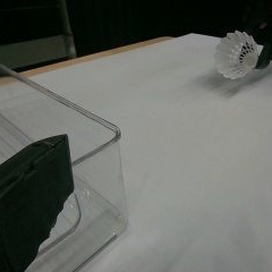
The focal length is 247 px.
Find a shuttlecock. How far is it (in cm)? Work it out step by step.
Position in the image: (236, 54)
Edges: (218, 72), (252, 39)
Span in pixels = sqrt((252 - 218)**2 + (72 - 39)**2) = 47 px
Actual span ~ 7.2 cm
Distance = focal length * actual span / span in pixels = 247 * 7.2 / 47 = 37.8 cm
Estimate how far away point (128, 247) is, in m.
0.162
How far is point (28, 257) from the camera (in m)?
0.064
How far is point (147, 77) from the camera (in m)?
0.413
